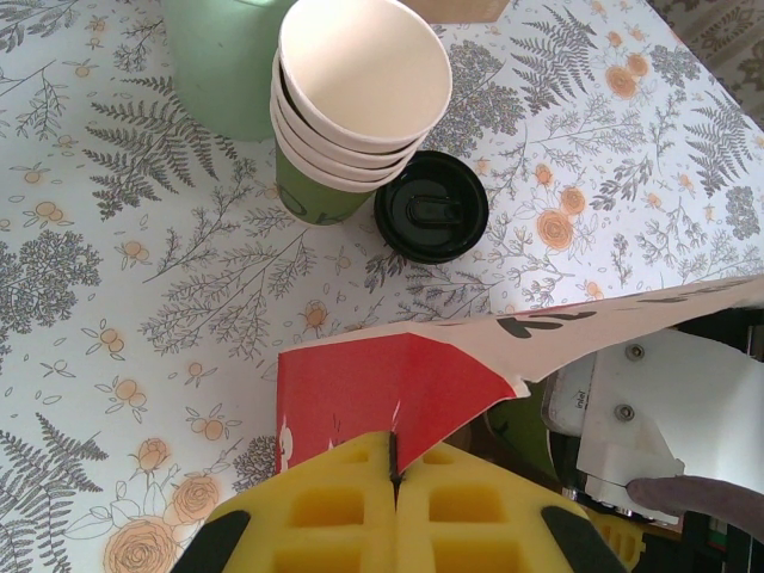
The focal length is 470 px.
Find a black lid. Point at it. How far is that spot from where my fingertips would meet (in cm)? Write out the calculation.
Where the fingertips would meet: pixel (395, 457), depth ≈ 9.4 cm
Black lid: pixel (431, 211), depth ≈ 38.1 cm
Ahead = object depth - fingertip depth = 38.1 - 9.4 = 28.7 cm
Right of the fingertips ≈ 3.5 cm
Down from the fingertips ≈ -9.6 cm
Distance = √(ahead² + right² + down²) = √(28.7² + 3.5² + (-9.6)²) = 30.5 cm
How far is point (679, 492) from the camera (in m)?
0.11
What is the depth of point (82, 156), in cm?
32.5
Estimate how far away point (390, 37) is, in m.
0.24
